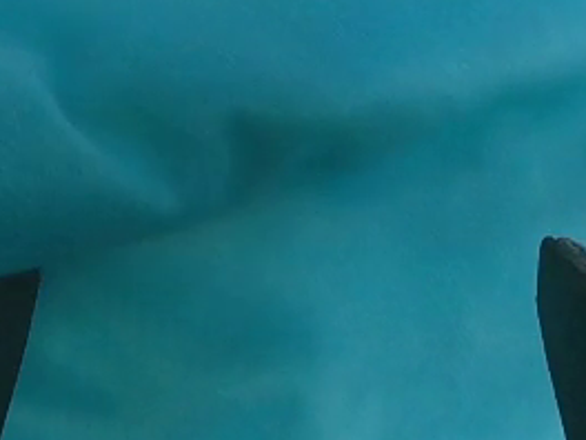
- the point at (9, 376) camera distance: 14.3 centimeters
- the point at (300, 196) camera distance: 17.2 centimeters
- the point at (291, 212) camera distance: 17.4 centimeters
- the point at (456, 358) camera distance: 22.1 centimeters
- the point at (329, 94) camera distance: 15.2 centimeters
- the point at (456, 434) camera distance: 23.3 centimeters
